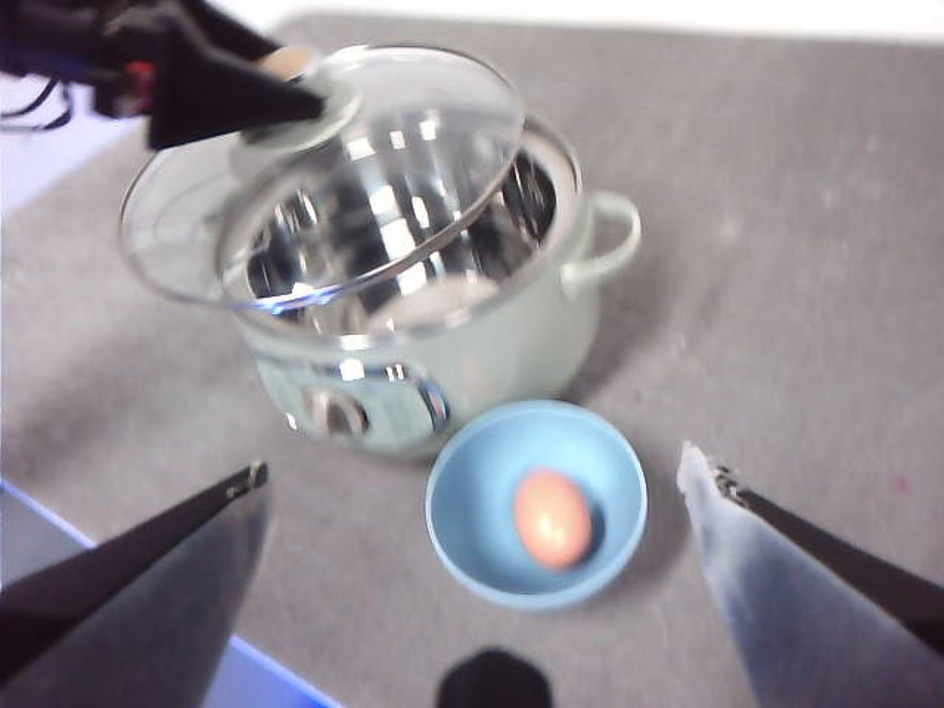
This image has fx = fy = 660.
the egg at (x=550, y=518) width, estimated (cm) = 4
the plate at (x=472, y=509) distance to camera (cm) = 40
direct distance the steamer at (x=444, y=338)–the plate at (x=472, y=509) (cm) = 11
